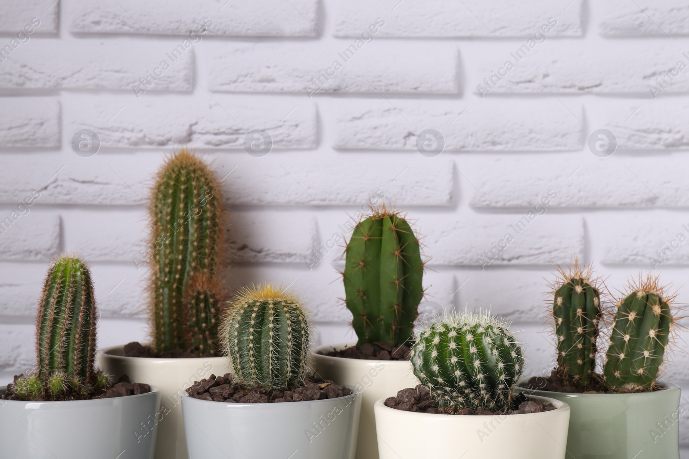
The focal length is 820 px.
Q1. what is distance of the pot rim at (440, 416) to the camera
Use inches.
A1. Approximately 16.9 in.

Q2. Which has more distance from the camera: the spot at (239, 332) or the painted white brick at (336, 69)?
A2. The painted white brick at (336, 69).

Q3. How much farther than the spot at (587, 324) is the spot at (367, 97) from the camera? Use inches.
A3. Approximately 4.7 in.

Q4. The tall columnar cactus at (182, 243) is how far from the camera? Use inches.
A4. Approximately 22.2 in.

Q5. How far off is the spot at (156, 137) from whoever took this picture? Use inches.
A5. Approximately 24.6 in.

